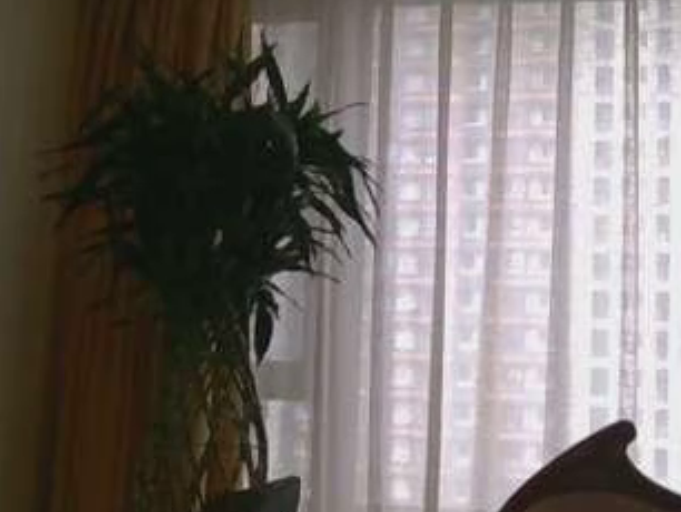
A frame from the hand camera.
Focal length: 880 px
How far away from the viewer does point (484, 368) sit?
The camera is 2.57 metres from point (484, 368).
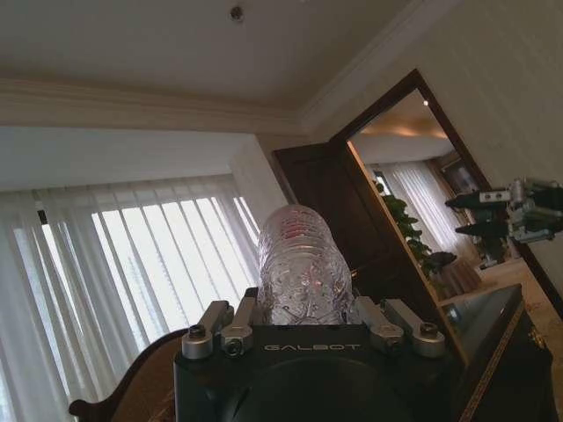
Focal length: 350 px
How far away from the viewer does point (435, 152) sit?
The camera is 2.78 metres from point (435, 152).
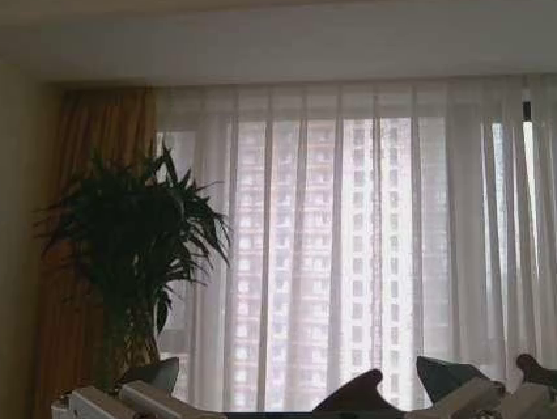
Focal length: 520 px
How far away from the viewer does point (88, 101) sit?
The camera is 2.83 metres from point (88, 101).
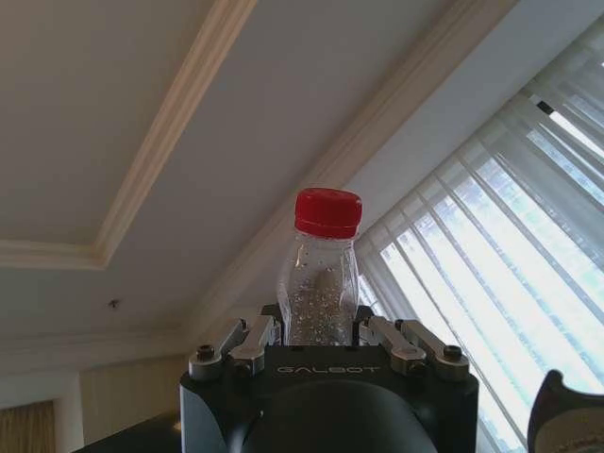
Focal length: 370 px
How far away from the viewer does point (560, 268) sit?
The camera is 2.15 metres from point (560, 268).
